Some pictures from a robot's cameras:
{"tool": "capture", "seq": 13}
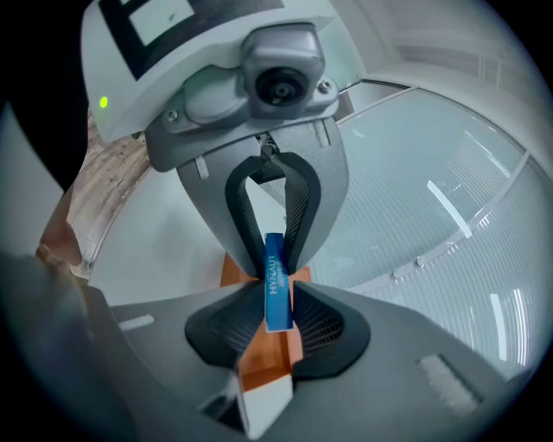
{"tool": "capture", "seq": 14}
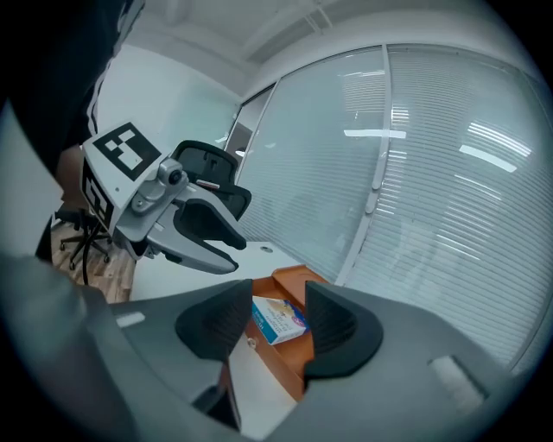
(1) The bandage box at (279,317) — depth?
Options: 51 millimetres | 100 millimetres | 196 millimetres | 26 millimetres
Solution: 196 millimetres
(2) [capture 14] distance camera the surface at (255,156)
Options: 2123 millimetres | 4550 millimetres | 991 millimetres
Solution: 991 millimetres
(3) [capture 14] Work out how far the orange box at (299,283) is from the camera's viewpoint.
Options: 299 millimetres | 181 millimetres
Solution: 299 millimetres
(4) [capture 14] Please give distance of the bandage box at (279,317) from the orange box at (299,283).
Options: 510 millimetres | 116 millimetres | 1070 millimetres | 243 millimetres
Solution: 116 millimetres
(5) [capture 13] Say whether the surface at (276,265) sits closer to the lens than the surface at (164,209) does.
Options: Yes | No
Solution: Yes
